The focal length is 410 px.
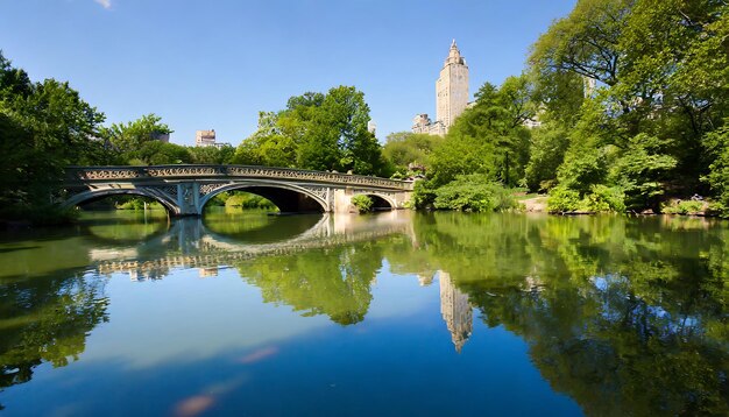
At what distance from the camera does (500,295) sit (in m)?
5.48

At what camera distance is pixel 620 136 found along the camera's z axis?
23.2 metres

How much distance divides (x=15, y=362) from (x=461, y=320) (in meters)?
4.27

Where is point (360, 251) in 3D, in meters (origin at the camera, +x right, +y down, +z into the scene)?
(-0.10, 1.06, 10.27)

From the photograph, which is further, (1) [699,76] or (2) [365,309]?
(1) [699,76]

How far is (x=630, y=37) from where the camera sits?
19734 mm

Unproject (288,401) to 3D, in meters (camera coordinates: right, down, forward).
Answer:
(-0.53, 1.35, 2.88)

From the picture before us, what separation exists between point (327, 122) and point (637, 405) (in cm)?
3665

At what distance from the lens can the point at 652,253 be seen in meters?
8.49

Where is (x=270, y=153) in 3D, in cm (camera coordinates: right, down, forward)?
(-963, -568, 4219)

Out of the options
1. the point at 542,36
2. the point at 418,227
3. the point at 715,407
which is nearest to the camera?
the point at 715,407

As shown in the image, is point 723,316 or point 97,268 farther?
point 97,268

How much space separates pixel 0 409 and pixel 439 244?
936cm

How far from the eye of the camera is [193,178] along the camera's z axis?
987 inches

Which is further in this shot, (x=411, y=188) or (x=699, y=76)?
(x=411, y=188)

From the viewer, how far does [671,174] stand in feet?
71.9

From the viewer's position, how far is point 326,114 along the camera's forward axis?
124ft

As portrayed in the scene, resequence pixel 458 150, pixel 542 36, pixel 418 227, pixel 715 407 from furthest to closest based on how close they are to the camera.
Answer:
pixel 458 150
pixel 542 36
pixel 418 227
pixel 715 407

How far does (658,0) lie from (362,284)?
2026 centimetres

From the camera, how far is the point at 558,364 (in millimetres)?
3357

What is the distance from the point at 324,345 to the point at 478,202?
85.8ft

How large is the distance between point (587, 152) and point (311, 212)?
20.9 m

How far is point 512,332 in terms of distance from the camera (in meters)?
4.12
